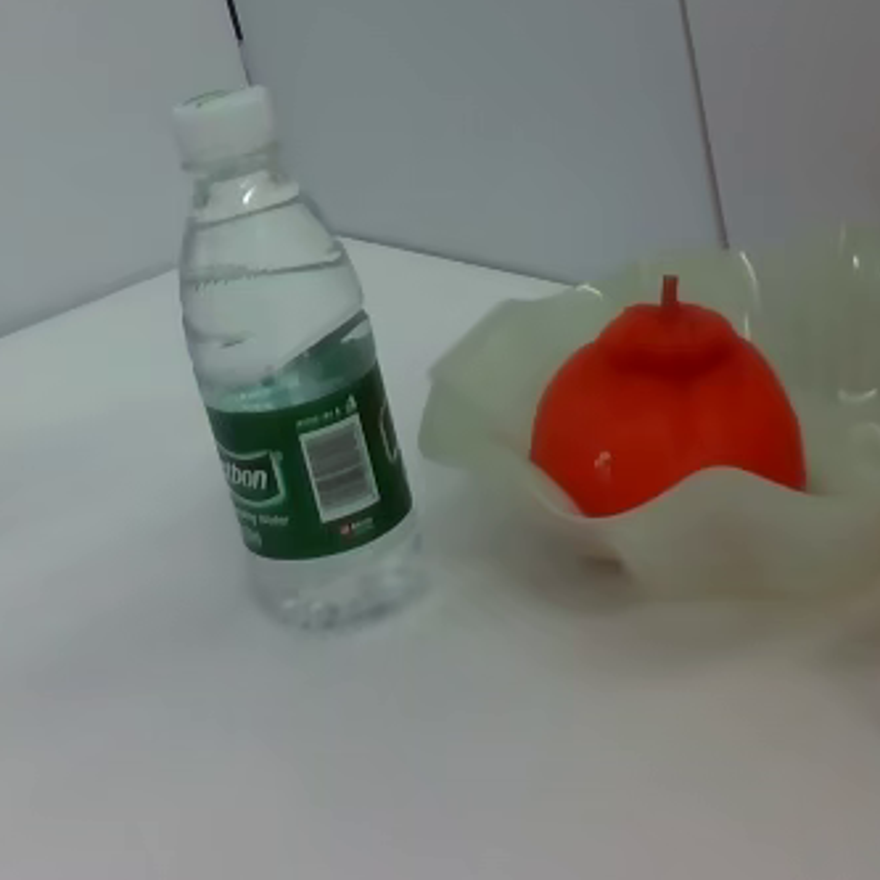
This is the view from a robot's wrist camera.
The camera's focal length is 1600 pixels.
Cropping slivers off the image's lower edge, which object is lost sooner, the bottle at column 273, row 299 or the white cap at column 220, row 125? the bottle
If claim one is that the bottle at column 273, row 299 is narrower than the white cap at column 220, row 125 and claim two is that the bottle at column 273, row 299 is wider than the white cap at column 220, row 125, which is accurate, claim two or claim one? claim two
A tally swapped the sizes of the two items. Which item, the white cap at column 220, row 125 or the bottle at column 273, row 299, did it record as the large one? the white cap
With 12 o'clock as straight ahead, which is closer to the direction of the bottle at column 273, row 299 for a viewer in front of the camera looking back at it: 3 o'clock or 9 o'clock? 3 o'clock
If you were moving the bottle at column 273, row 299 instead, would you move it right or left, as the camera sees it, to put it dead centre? right
